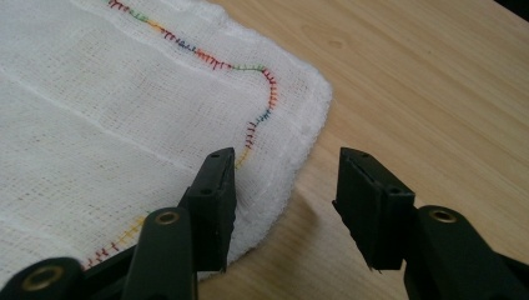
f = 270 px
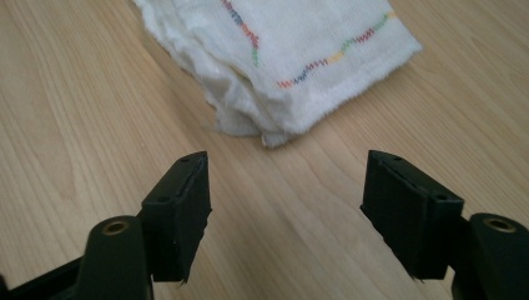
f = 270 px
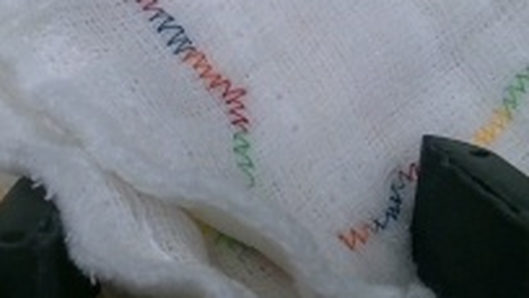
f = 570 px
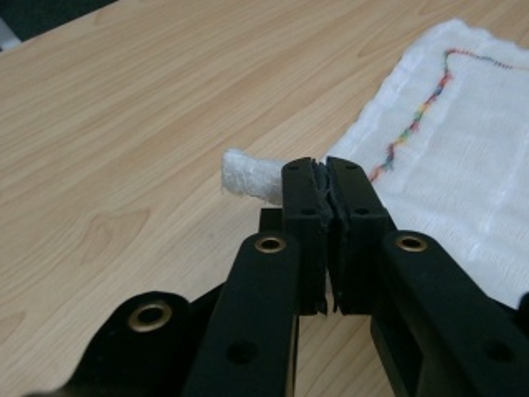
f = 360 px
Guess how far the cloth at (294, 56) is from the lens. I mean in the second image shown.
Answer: 16.2 cm
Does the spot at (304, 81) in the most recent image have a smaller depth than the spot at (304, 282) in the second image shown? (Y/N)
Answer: N
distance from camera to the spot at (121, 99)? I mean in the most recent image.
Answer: 23.2 cm
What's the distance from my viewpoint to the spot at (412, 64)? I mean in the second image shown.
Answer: 19.6 cm
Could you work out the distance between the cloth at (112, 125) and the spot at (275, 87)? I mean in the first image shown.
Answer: 7.1 cm
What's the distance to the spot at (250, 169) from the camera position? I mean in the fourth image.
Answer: 13.2 cm
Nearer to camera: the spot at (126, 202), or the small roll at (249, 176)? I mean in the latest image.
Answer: the small roll at (249, 176)
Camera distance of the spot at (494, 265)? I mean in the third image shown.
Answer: 7.4 cm
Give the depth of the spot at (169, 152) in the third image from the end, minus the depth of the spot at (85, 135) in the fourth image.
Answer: -7.7 cm
